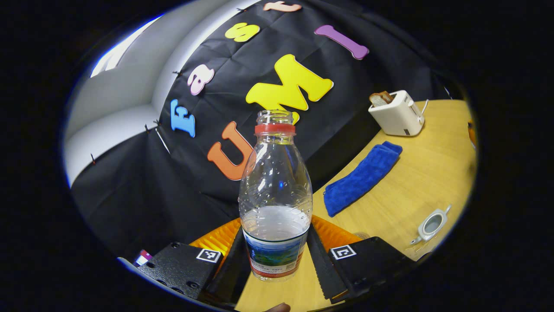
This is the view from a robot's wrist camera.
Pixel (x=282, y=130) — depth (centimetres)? Estimated at 9 centimetres.
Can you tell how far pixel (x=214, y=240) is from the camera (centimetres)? Around 8 centimetres.
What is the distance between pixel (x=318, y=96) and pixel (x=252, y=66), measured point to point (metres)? About 0.38 metres apart.
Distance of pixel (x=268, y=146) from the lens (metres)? About 0.09 metres from the camera.
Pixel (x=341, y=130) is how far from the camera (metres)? 0.53 metres, roughly.
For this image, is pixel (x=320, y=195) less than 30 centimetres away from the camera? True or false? False
